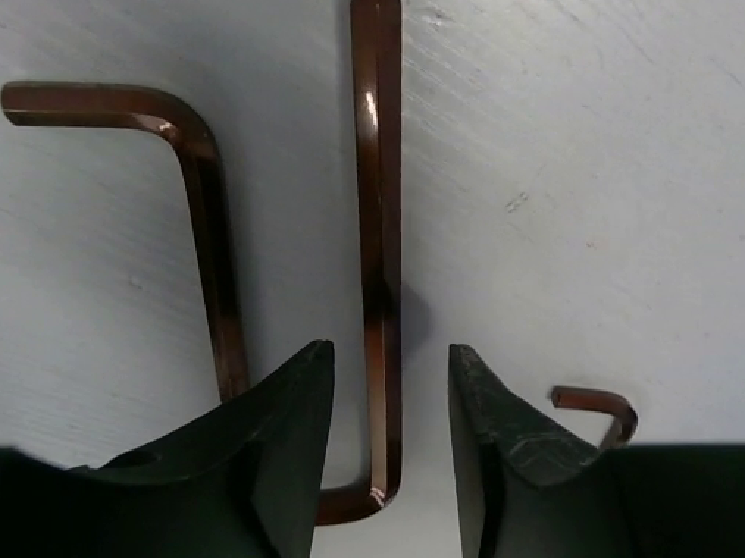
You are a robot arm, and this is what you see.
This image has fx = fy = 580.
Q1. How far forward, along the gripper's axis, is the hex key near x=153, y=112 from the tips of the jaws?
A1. 2.2cm

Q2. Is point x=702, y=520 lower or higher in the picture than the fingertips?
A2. lower

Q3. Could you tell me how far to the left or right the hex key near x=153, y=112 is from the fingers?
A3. 4.8cm to the left

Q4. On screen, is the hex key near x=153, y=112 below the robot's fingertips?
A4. no

